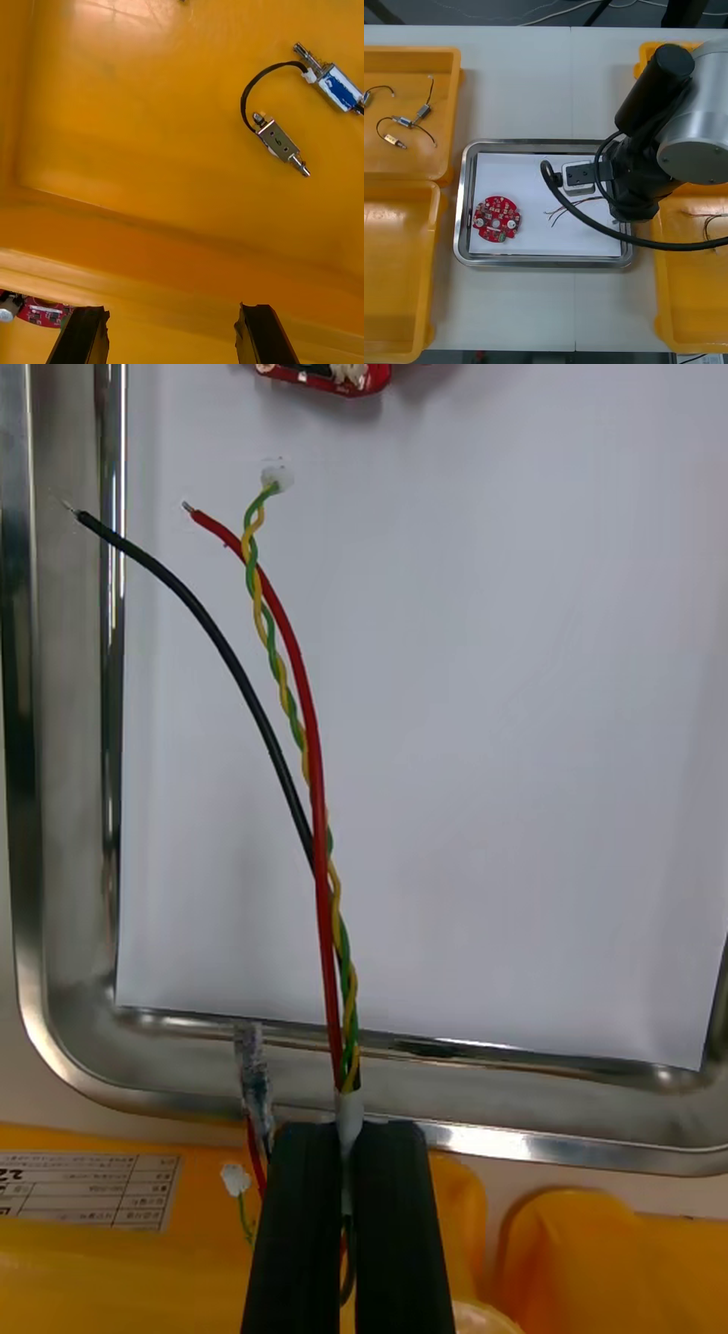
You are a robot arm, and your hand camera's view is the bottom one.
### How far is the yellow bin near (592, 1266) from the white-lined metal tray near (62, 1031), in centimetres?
Approx. 19.7 centimetres.

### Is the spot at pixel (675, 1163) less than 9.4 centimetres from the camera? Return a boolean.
False

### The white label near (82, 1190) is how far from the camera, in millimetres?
Approx. 205 millimetres.

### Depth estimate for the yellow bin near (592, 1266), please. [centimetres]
Approx. 20.3 centimetres.

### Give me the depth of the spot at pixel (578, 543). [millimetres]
Approx. 178 millimetres.

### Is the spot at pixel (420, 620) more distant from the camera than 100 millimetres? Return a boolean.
True

